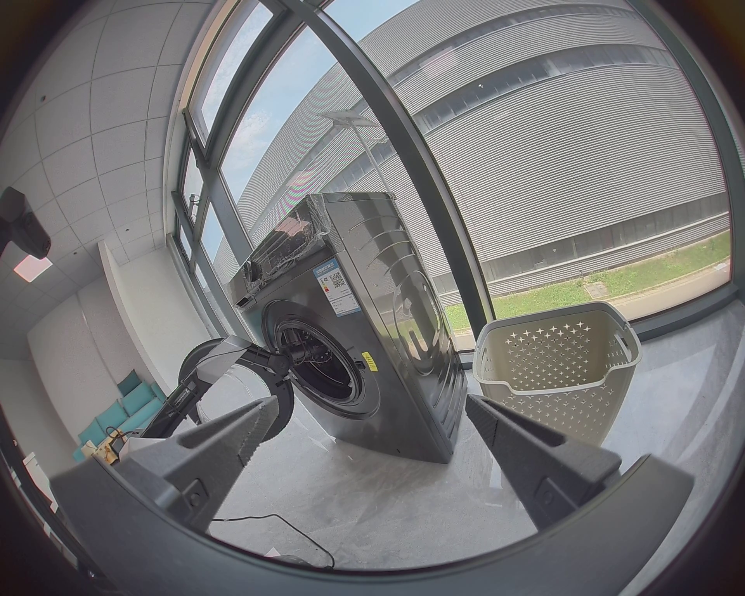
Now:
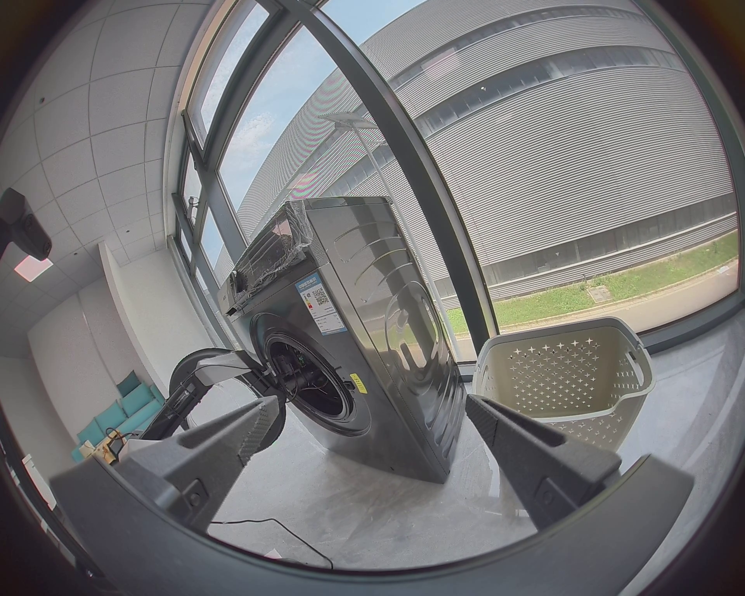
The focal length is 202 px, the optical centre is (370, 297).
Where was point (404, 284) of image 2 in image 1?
[407, 274]
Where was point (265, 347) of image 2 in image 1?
[275, 335]
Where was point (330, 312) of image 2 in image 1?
[345, 294]
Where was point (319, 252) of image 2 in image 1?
[337, 240]
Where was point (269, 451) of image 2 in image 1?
[275, 442]
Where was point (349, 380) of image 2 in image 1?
[360, 359]
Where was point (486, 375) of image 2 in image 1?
[485, 356]
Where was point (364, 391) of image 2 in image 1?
[375, 369]
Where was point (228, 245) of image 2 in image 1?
[231, 241]
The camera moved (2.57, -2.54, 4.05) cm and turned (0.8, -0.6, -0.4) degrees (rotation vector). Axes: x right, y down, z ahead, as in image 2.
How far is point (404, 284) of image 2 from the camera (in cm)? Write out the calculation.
Match in image 1: (407, 274)
Lens distortion: small
With the camera's turn undone = (407, 274) rotated by (-0.8, 0.6, 0.4) degrees = (409, 277)
Shift in y = 277 - 284 = -7 px, too small to triangulate
Depth by eye ≈ 51.3 cm
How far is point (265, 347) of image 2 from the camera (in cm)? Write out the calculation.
Match in image 1: (275, 335)
Lens distortion: too large to triangulate
Depth by eye ≈ 58.8 cm
